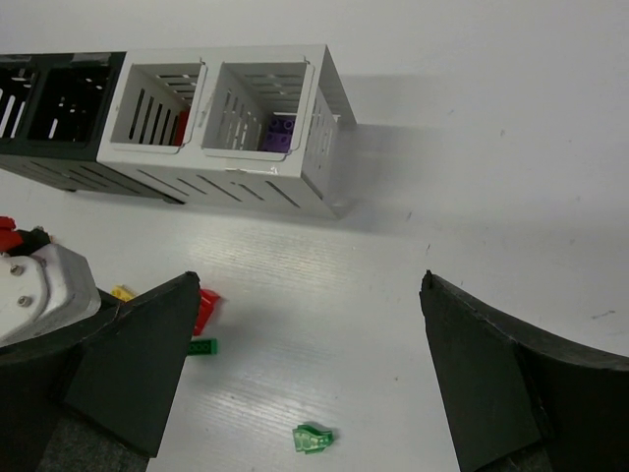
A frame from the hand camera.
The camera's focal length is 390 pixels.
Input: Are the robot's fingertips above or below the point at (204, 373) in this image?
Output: In the image, the robot's fingertips are above the point at (204, 373).
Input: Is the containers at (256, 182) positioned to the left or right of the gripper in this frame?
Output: Should be left.
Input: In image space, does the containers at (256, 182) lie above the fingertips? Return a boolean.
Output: True.
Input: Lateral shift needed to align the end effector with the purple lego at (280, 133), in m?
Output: It comes to 0.038 m to the left.
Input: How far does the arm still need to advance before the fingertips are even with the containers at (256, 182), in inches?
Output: Approximately 5.7 in.
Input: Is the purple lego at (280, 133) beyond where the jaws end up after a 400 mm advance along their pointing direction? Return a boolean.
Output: false
